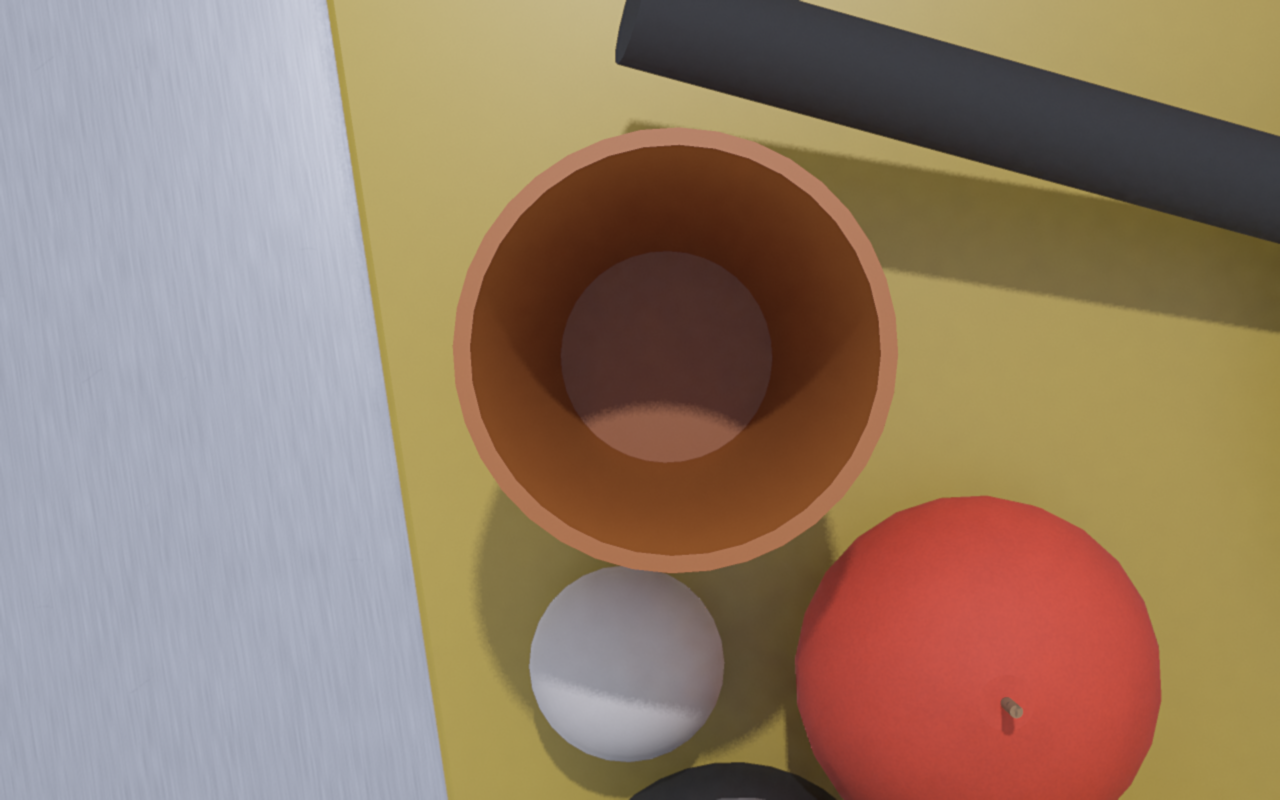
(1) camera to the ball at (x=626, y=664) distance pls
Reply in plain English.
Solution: Roughly 420 mm.
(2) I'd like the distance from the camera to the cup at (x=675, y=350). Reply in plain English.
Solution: Its depth is about 458 mm.
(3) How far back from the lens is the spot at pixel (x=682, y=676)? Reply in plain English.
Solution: Around 423 mm.
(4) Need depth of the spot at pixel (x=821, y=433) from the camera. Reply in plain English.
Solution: The depth is 380 mm.
